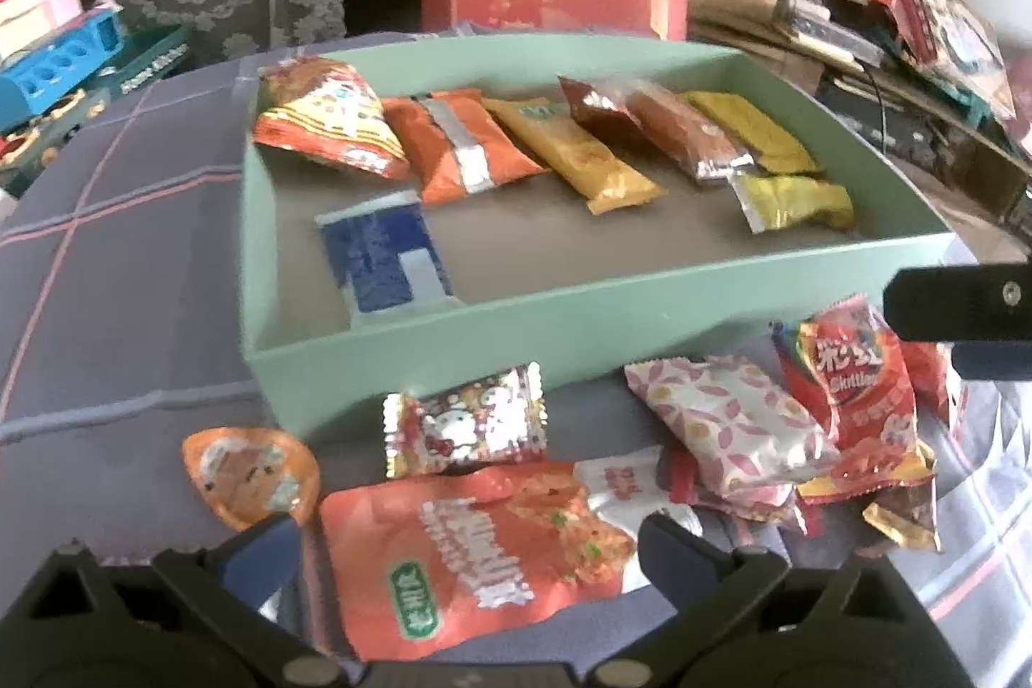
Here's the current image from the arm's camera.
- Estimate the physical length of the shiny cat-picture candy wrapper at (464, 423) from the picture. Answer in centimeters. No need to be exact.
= 6
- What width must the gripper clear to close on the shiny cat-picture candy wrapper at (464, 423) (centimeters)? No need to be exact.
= 3
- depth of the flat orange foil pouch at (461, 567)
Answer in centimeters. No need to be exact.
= 15
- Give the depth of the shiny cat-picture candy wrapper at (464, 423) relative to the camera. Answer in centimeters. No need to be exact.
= 17
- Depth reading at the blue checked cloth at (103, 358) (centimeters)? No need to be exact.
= 21
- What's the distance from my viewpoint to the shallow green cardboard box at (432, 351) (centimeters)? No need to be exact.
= 16
